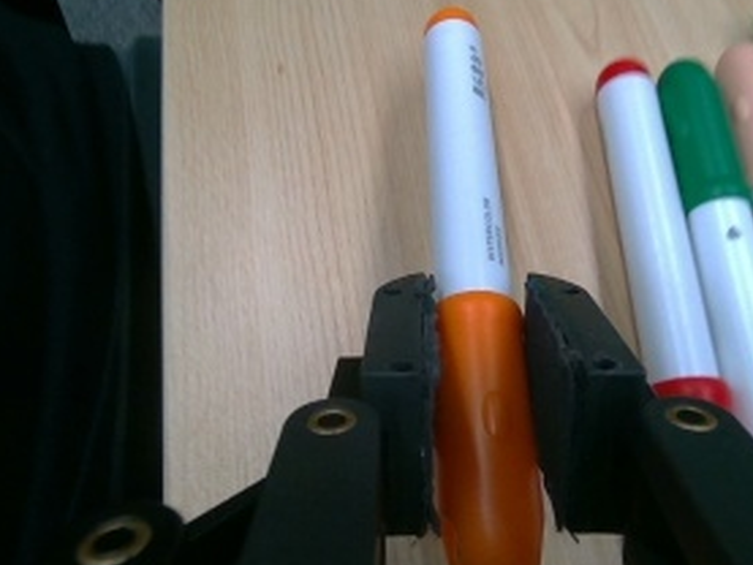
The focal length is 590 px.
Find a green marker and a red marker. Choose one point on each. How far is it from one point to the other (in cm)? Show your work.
Green marker: at (735, 270), depth ≈ 12.9 cm
Red marker: at (653, 270), depth ≈ 13.1 cm
Offset across the image ≈ 1.7 cm
Depth offset = 13.1 − 12.9 = 0.2 cm
Distance = √(offset across the image² + depth offset²) = √(1.7² + 0.2²) = 1.7 cm
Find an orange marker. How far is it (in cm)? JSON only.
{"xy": [468, 213], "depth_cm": 11.2}
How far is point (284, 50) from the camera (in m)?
0.17
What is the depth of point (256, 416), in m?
0.13
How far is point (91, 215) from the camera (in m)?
0.18
